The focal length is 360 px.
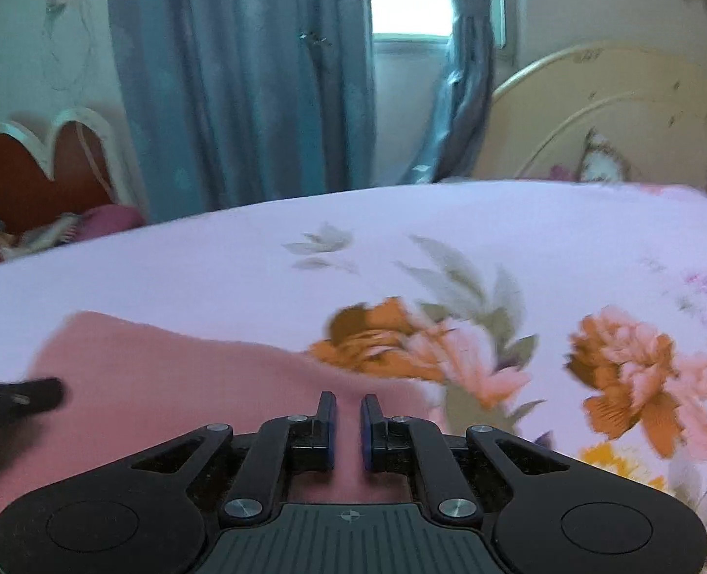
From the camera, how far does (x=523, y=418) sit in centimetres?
16.2

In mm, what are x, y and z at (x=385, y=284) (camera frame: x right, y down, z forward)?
(22, -2, 253)

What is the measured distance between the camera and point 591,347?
192 millimetres

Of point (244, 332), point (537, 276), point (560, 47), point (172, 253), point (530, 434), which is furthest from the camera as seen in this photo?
point (560, 47)

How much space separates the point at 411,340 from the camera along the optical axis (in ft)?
0.70

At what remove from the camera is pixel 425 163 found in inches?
42.97

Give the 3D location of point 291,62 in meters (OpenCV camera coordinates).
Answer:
(-0.182, -0.674, 0.931)

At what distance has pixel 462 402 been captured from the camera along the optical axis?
0.576 feet

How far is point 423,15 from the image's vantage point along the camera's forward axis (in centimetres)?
92.2

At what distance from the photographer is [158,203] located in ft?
3.81

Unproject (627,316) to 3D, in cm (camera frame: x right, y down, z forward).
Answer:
(19.8, 1.7, 20.9)

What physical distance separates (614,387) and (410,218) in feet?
0.71

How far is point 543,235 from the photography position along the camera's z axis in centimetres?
29.6

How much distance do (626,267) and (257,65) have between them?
106.9 cm

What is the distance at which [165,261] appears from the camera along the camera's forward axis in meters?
0.31

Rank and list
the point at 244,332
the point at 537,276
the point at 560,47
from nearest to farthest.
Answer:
1. the point at 244,332
2. the point at 537,276
3. the point at 560,47

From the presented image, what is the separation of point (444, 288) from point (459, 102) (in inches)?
37.05

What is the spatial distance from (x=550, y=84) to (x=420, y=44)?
445 mm

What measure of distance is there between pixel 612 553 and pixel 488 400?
14.5 cm

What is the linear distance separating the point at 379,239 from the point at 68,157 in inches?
57.36

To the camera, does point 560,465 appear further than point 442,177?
No

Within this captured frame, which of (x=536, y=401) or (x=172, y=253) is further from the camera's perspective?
(x=172, y=253)
